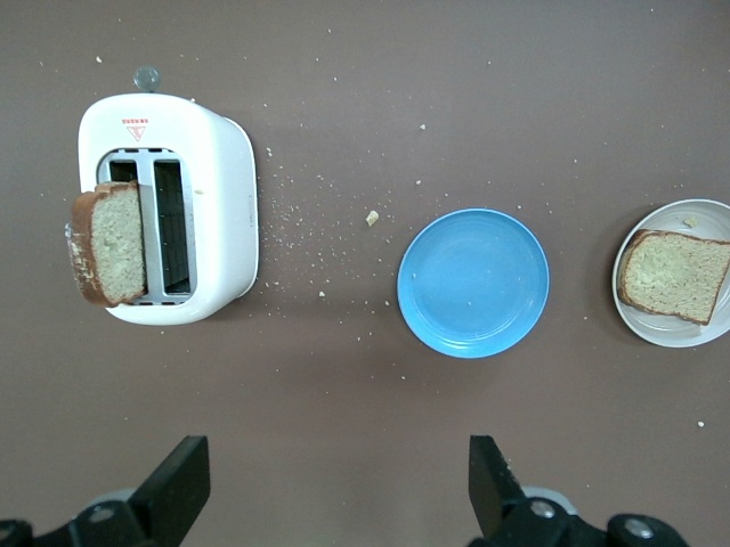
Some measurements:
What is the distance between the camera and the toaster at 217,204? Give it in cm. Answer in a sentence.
The toaster at 217,204 has a depth from the camera of 42.7 centimetres.
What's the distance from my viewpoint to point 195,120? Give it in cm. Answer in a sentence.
Seen from the camera, point 195,120 lies at a depth of 40.8 centimetres.
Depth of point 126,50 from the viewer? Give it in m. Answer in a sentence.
Seen from the camera, point 126,50 lies at a depth of 0.541 metres.
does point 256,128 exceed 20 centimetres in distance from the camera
Yes.
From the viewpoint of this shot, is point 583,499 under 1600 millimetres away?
Yes.
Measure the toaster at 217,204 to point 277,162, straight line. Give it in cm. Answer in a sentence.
As the crow flies, the toaster at 217,204 to point 277,162 is 16.3 centimetres.
